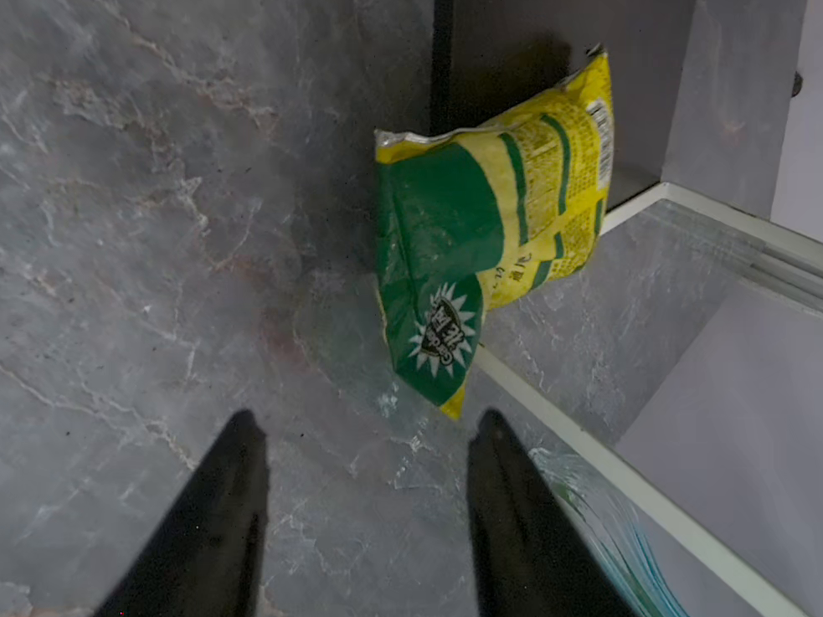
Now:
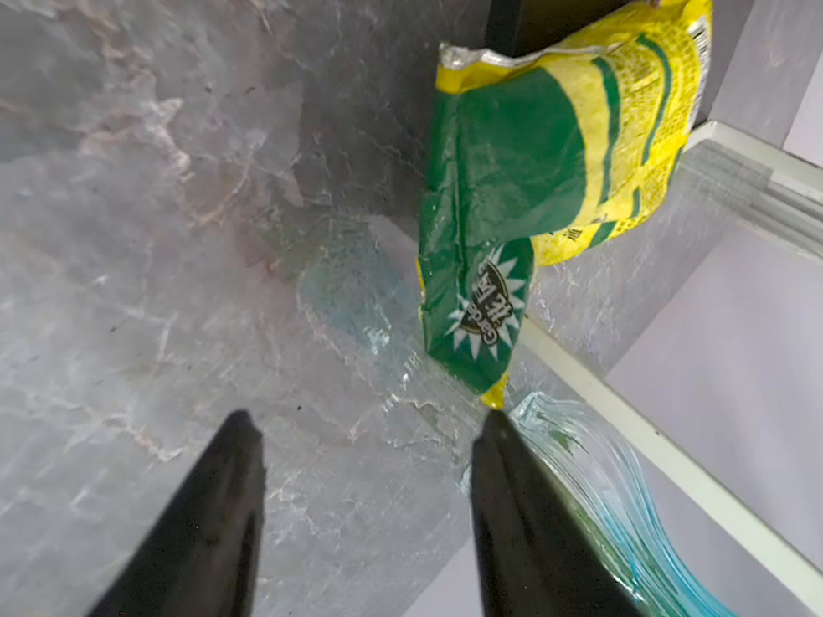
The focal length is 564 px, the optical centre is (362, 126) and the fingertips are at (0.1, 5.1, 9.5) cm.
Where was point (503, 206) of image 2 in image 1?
[435, 245]
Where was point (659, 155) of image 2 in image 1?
[576, 206]
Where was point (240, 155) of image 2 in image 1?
[244, 216]
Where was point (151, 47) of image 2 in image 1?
[182, 143]
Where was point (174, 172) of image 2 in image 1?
[197, 228]
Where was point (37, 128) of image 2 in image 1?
[109, 199]
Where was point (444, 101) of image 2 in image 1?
[381, 170]
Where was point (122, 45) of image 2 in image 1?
[163, 143]
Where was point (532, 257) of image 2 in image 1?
[481, 294]
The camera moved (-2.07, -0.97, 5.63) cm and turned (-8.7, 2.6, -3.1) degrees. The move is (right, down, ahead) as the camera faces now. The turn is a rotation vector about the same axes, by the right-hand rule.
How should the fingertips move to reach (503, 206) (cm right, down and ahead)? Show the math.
Same point in image 1: (435, 245)
Lens distortion: small
Corrected for the turn = (435, 245) rotated by (8.7, -2.6, 3.1) degrees = (404, 160)
Disparity in x = 404 − 503 = -99 px
Pixels from centre = 404 − 362 = 42 px
Depth = (focal length × move right − pixels from centre × move ahead) / disparity = (564 × (-2.07) − 42 × 5.63) / (-99) = (-1167.48 − 236.46) / (-99) = -1403.94 / (-99) = 14.2 cm
Right of the camera = (x − centre x) × depth / focal length = (503 − 362) × 14.2 / 564 = 3.5 cm
Down from the camera = (y − centre y) × depth / focal length = (206 − 126) × 14.2 / 564 = 2.0 cm
From the fingertips = (right, down, depth) − fingertips = (3.5, 2.0, 14.2) − (0.1, 5.1, 9.5) = (3.4, -3.1, 4.7) cm
If I closed now, would that point be between the fingertips? no
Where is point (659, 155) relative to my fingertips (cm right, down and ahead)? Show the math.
Same point in image 1: (576, 206)
Lens distortion: small
Corrected for the turn = (576, 206) rotated by (8.7, -2.6, 3.1) degrees = (543, 130)
Disparity in x = 543 − 659 = -116 px
Pixels from centre = 543 − 362 = 181 px
Depth = (focal length × move right − pixels from centre × move ahead) / disparity = (564 × (-2.07) − 181 × 5.63) / (-116) = (-1167.48 − 1019.03) / (-116) = -2186.51 / (-116) = 18.8 cm
Right of the camera = (x − centre x) × depth / focal length = (659 − 362) × 18.8 / 564 = 9.9 cm
Down from the camera = (y − centre y) × depth / focal length = (155 − 126) × 18.8 / 564 = 1.0 cm
From the fingertips = (right, down, depth) − fingertips = (9.9, 1.0, 18.8) − (0.1, 5.1, 9.5) = (9.8, -4.1, 9.3) cm
If I closed now, would that point be between the fingertips? no
